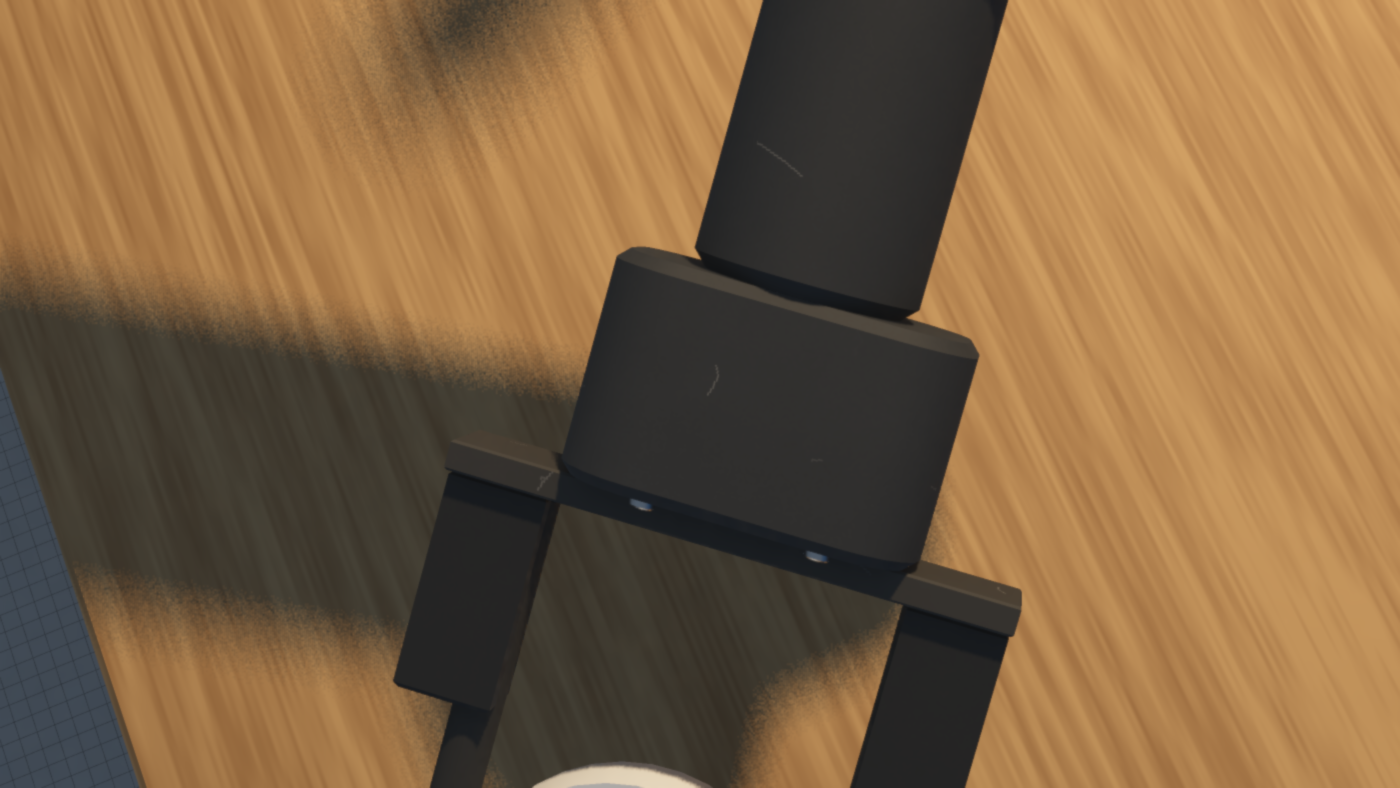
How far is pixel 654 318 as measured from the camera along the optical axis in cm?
45.4

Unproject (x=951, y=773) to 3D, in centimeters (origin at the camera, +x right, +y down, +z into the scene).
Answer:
(4.7, 7.1, 46.6)

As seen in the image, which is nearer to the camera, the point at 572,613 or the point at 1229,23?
the point at 572,613

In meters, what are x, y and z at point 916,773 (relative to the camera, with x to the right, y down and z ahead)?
(0.041, 0.071, 0.467)

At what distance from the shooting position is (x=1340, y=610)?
0.590 metres

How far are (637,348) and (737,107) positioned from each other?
4.9cm

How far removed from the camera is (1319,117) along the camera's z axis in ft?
2.072

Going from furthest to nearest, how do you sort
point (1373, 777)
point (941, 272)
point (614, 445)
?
point (941, 272) → point (1373, 777) → point (614, 445)

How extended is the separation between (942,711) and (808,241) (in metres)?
0.092

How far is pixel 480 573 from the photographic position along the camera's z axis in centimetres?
47.5

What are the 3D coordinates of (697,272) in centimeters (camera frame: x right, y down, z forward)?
(0.0, -2.2, 45.4)

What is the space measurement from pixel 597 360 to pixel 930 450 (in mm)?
64

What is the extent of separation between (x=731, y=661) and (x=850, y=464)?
152 mm

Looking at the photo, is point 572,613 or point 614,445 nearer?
point 614,445

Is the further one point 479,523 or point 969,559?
point 969,559

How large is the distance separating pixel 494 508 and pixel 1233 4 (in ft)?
0.899

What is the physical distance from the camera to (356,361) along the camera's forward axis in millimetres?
623

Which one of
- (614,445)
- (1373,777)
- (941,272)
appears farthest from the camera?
(941,272)

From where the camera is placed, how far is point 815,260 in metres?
0.449

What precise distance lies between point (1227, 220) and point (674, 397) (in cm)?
22.2

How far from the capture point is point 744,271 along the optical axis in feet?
1.491

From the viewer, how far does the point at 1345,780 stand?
57.7 centimetres

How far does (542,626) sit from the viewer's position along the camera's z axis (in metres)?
0.599
